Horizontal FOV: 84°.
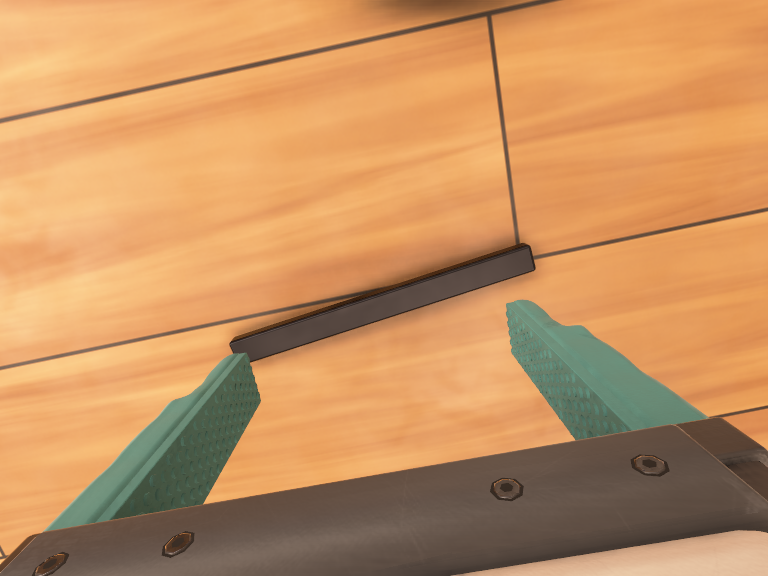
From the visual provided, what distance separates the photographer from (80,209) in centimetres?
23.4

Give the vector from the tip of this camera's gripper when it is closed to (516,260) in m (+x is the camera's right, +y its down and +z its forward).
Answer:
(0.075, -0.043, 0.054)

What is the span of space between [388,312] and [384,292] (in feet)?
0.039

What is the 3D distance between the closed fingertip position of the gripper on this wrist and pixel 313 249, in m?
0.087

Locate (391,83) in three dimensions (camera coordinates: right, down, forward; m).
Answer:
(0.004, -0.107, 0.223)

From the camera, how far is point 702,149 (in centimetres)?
23.6

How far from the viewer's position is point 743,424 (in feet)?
0.922

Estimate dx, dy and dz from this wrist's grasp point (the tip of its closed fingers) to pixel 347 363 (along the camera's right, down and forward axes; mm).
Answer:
(-21, 18, 78)

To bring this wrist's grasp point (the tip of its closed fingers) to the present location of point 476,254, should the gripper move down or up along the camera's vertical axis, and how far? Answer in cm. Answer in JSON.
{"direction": "up", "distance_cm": 4.7}

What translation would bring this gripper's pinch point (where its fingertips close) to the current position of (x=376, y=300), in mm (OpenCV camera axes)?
(-2, -21, 57)

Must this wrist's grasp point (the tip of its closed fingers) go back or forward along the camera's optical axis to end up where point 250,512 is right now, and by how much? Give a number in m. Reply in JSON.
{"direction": "back", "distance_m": 0.115}

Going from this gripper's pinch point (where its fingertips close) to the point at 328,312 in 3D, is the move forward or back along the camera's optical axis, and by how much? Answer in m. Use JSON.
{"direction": "forward", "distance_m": 0.058}

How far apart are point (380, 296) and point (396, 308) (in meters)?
0.012

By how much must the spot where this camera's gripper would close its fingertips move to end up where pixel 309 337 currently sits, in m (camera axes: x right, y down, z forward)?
(-0.041, 0.000, 0.062)

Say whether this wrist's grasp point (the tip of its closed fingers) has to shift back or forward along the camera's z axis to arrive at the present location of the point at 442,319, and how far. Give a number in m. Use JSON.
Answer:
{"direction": "forward", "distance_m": 0.073}

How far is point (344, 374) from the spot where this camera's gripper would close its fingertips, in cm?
8.7

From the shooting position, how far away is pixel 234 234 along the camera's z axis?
240mm

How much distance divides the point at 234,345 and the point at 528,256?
0.173 metres

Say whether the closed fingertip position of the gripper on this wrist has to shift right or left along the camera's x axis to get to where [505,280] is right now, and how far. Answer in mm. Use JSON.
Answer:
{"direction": "right", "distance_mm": 73}

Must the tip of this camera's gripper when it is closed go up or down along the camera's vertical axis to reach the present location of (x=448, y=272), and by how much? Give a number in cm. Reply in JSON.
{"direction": "up", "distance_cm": 3.7}
